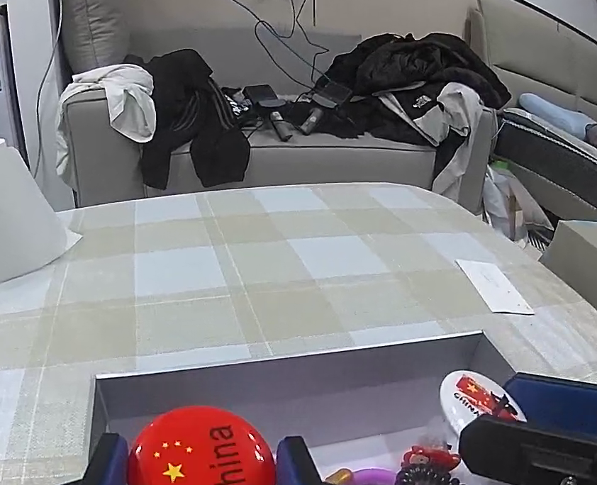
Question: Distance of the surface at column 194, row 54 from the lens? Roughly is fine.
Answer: ~1.3 m

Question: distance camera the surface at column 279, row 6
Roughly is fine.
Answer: ~1.7 m

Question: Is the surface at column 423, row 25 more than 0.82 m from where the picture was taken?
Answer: yes

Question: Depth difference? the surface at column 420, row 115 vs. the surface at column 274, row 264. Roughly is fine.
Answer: ~1.0 m

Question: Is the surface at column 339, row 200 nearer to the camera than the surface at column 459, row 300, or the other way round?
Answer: the surface at column 459, row 300

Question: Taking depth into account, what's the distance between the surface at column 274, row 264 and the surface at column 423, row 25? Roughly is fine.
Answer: ~2.0 m

